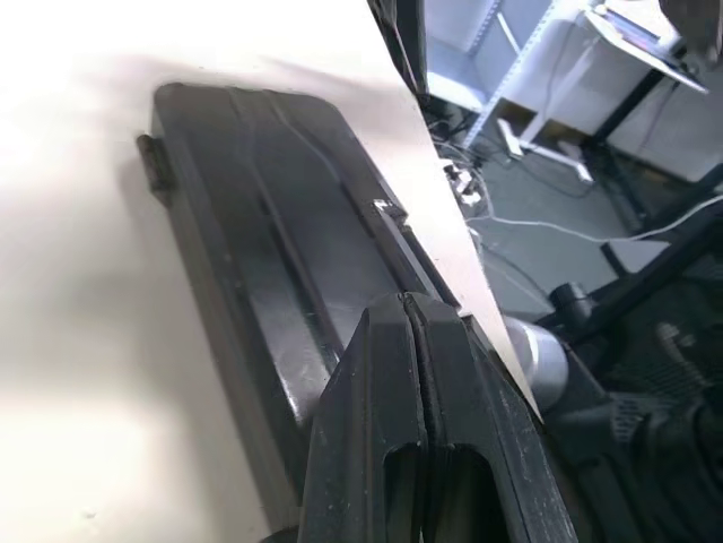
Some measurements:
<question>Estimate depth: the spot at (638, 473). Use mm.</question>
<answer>The camera is 263 mm from the spot at (638, 473).</answer>
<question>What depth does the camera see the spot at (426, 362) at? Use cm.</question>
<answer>Depth: 6.8 cm.</answer>
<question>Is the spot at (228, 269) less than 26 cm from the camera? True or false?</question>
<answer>true</answer>
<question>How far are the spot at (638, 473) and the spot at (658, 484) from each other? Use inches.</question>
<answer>My estimate is 0.4 in.</answer>
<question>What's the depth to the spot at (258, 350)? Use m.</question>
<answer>Approximately 0.116 m.</answer>
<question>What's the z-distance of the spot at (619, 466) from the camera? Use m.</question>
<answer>Roughly 0.272 m.</answer>
